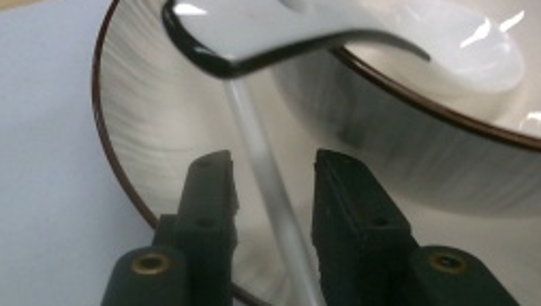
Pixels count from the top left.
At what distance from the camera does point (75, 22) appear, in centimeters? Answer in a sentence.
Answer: In this image, the depth of point (75, 22) is roughly 18.6 centimeters.
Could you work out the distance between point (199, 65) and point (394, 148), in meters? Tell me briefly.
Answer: Straight-line distance, point (199, 65) to point (394, 148): 0.047 meters.
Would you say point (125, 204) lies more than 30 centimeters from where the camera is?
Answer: no
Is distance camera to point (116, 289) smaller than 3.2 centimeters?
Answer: no
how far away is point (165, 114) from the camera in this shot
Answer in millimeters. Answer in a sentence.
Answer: Seen from the camera, point (165, 114) lies at a depth of 150 millimeters.
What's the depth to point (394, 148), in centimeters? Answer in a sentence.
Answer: Point (394, 148) appears at a camera distance of 9.3 centimeters.
